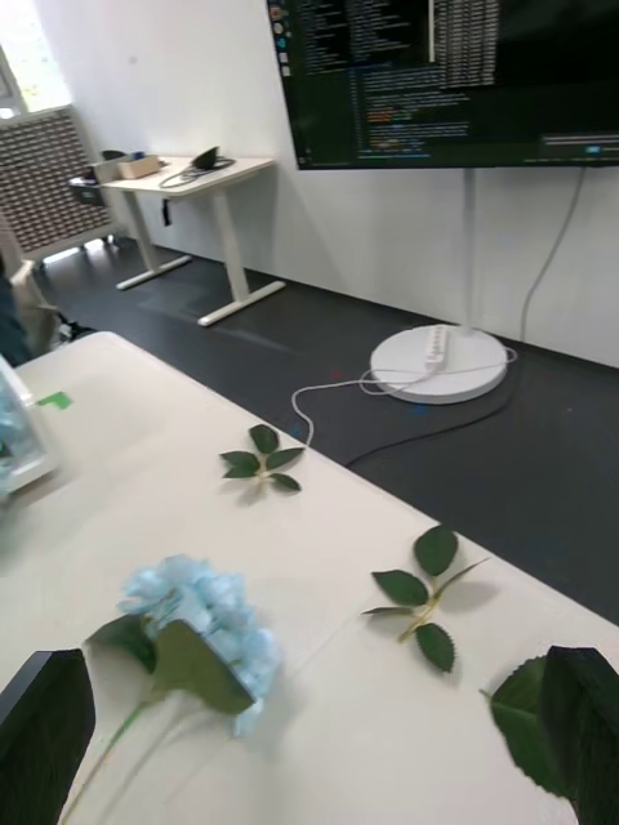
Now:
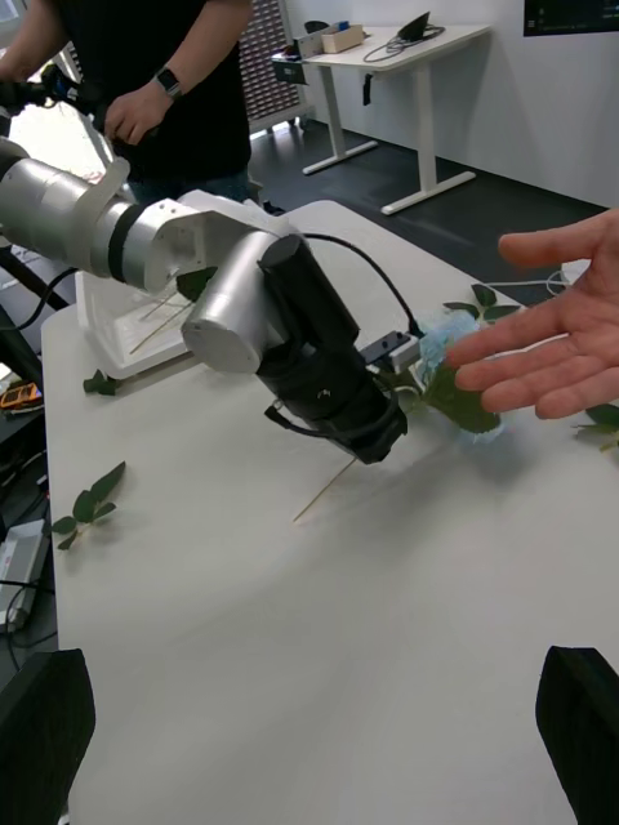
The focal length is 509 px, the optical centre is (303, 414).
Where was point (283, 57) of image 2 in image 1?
[81, 181]
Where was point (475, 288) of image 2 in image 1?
[254, 431]
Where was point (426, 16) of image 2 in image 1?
[215, 149]
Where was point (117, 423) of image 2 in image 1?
out of view
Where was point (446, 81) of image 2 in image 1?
[245, 204]
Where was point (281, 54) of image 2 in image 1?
[80, 179]
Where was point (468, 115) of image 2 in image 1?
[269, 232]
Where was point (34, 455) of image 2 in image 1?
out of view
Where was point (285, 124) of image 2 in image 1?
[98, 241]
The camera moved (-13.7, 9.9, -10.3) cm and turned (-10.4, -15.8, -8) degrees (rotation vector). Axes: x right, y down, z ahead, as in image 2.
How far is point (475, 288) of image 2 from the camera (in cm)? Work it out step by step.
Same point in image 1: (254, 431)
Lens distortion: small
Corrected for the turn = (254, 431) rotated by (10.4, 15.8, 8) degrees = (400, 340)
Shift in x = 400 - 475 = -75 px
Pixels from centre = 400 - 303 = 97 px
Depth = (focal length * move right - pixels from centre * move ahead) / shift = (509 * (-13.7) - 97 * (-10.3)) / (-75) = (-6973.3 - (-999.1)) / (-75) = -5974.2 / (-75) = 79.7 cm
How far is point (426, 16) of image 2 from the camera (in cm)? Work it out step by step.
Same point in image 1: (215, 149)
Lens distortion: too large to triangulate
Depth by eye ≈ 242.1 cm
